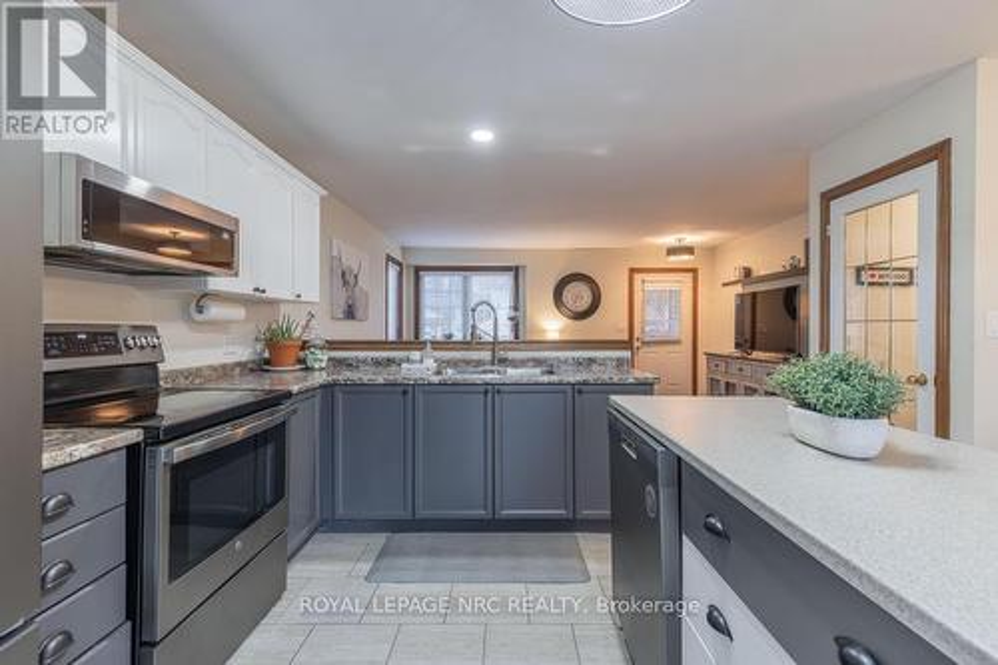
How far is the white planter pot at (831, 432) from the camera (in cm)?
114.6
